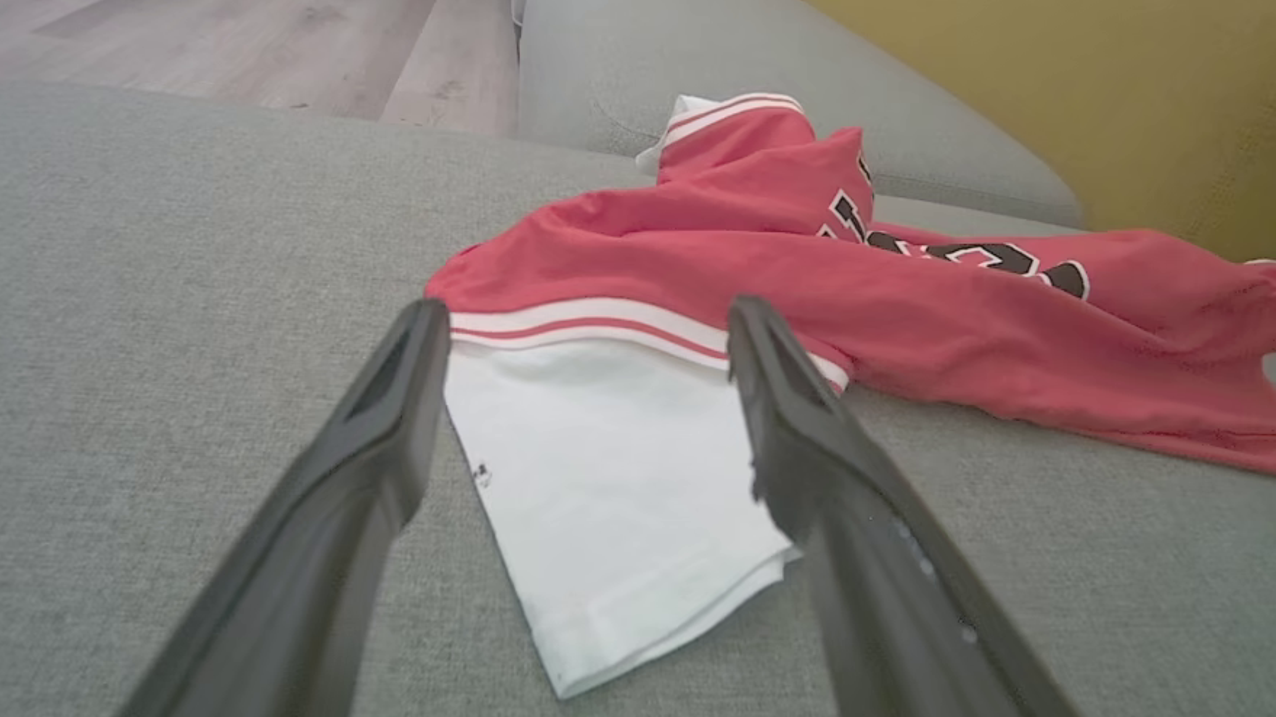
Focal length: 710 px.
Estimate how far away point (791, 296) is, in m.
0.259
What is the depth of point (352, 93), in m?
1.447
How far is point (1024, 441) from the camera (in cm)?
26.7
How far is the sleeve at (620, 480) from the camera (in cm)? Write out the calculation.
Physical size ~ 10.1 cm
Opposite edges: (569, 342), (682, 647)
Apparent size = sqrt((682 - 569)**2 + (647 - 342)**2) = 325 px
Depth = focal length * physical size / apparent size = 710 * 10.1 / 325 = 22.1 cm
